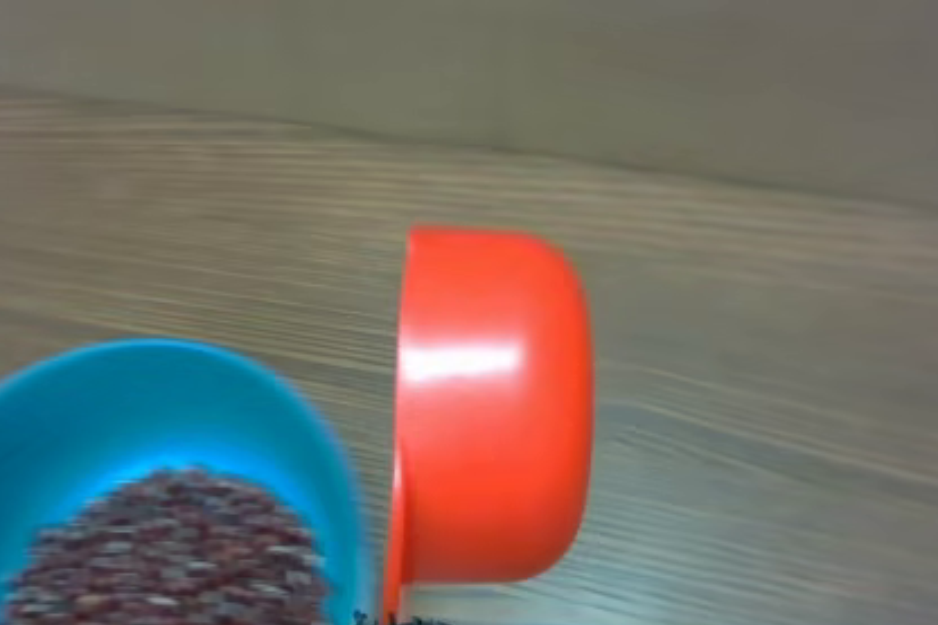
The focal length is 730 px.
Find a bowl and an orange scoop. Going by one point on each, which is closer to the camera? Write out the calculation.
Bowl: at (127, 407), depth ≈ 28.1 cm
Orange scoop: at (497, 368), depth ≈ 10.2 cm
Depths: 10.2 < 28.1
Closer to the camera: orange scoop
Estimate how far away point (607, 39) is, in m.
0.35
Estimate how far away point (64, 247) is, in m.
0.42
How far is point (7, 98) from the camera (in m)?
0.48
